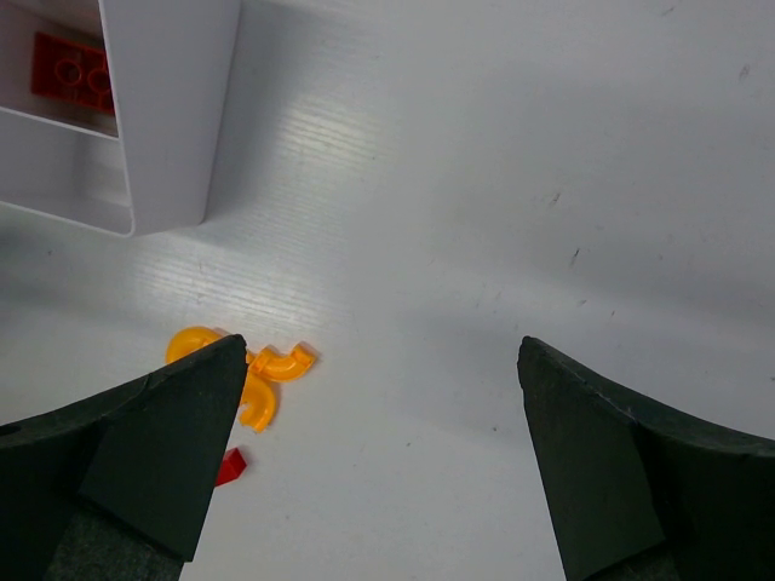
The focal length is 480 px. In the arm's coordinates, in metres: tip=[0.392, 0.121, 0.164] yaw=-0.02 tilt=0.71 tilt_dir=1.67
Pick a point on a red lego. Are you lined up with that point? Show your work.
Red lego: at (68, 69)
Spot straight below the gripper: (415, 276)
Gap right in the picture ≈ -0.191 m
Gap up in the picture ≈ 0.119 m
Picture right, in the arm's axes = (cos(yaw), sin(yaw)) = (cos(-0.02), sin(-0.02)) = (1.000, -0.020)
Picture up, in the arm's axes = (-sin(yaw), cos(yaw)) = (0.020, 1.000)
Move = gap right × picture right + gap up × picture up = -0.191 × (1.000, -0.020) + 0.119 × (0.020, 1.000) = (-0.189, 0.123) m
Target = tip + move = (0.392, 0.121) + (-0.189, 0.123) = (0.203, 0.244) m
Length of the move = √((-0.189)² + 0.123²) = 0.225 m
Lined up (within 0.02 m)? 0.225 ≥ 0.02, so no
